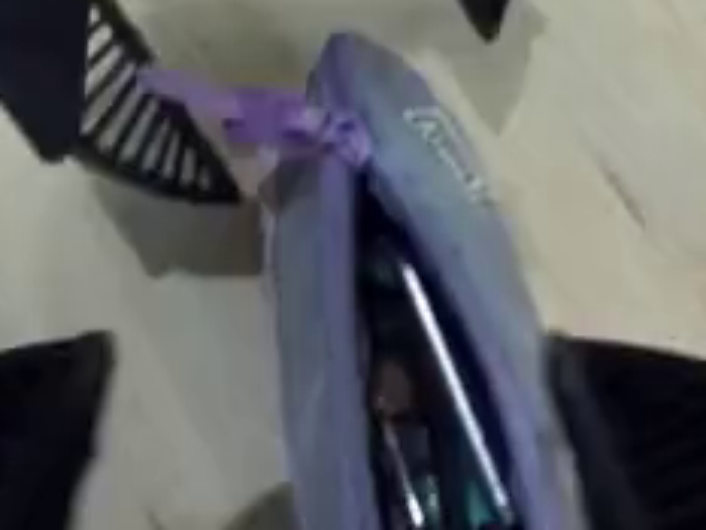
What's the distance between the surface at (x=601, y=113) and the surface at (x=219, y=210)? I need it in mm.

151

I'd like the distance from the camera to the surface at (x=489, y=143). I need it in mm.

427

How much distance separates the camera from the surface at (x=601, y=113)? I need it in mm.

429

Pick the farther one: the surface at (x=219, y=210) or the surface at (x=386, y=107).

surface at (x=219, y=210)

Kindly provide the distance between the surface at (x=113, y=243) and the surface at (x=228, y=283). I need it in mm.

48

